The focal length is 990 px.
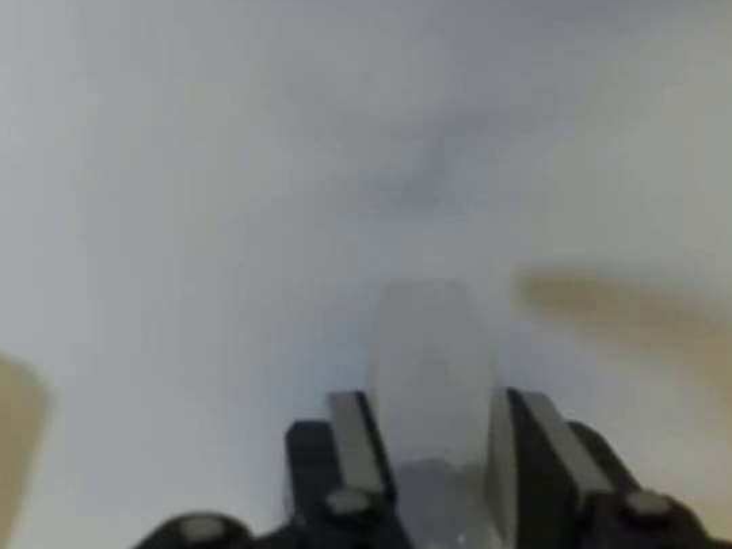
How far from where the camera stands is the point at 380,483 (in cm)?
13.7

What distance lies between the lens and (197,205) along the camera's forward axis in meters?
0.232

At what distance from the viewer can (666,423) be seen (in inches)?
9.59

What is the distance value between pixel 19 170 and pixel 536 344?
0.422 feet

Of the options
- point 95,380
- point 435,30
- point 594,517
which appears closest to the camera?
point 594,517

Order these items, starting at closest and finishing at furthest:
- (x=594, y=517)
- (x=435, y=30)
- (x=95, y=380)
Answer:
(x=594, y=517)
(x=435, y=30)
(x=95, y=380)

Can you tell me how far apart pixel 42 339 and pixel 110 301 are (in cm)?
2.1

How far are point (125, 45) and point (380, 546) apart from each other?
0.145 meters

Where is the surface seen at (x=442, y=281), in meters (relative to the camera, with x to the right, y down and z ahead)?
(0.017, 0.002, 0.235)

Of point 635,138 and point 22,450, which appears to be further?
point 22,450

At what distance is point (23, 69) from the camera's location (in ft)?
0.737

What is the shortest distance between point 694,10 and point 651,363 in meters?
0.078

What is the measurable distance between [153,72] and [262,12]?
0.091 ft

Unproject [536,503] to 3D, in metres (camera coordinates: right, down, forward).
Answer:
(0.027, 0.037, 0.160)

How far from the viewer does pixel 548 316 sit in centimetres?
23.7

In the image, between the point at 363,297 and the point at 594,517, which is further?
the point at 363,297

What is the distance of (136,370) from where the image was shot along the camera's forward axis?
243mm

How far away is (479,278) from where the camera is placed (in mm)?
235

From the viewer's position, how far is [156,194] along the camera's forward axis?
0.760 ft

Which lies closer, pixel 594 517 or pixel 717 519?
pixel 594 517

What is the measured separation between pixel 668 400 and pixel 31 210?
0.517 feet

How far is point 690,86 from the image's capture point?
22.4 cm

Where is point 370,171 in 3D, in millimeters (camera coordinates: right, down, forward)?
(1, -23, 229)
